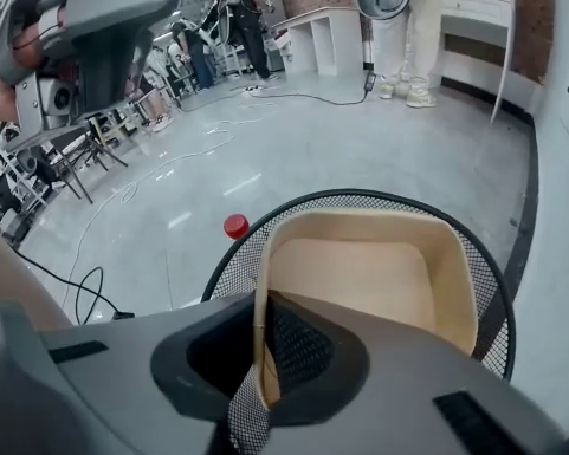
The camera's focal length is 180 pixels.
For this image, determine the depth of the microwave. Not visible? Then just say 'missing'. missing
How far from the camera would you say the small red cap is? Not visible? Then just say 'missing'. Estimated at 20.5 centimetres.
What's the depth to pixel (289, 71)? I'd estimate 207.0 centimetres.
